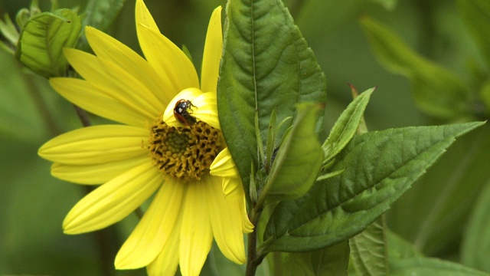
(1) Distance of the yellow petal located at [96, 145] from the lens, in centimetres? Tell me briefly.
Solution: Close to 25.1 cm.
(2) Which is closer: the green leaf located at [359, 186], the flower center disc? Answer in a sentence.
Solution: The closer one is the green leaf.
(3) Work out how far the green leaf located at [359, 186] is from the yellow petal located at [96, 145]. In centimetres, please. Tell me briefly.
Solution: About 7.1 cm apart.
